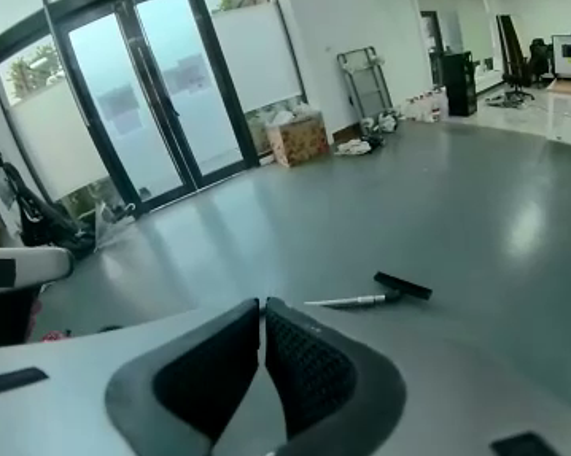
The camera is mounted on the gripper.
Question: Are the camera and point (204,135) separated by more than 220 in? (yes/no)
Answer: No

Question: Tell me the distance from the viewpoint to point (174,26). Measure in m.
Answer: Around 1.916 m

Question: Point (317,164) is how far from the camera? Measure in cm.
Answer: Around 261.5 cm

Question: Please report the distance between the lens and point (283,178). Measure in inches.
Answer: Around 100.0 in

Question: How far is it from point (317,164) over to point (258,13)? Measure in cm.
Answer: Around 204.3 cm

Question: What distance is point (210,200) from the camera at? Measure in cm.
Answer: Around 255.7 cm

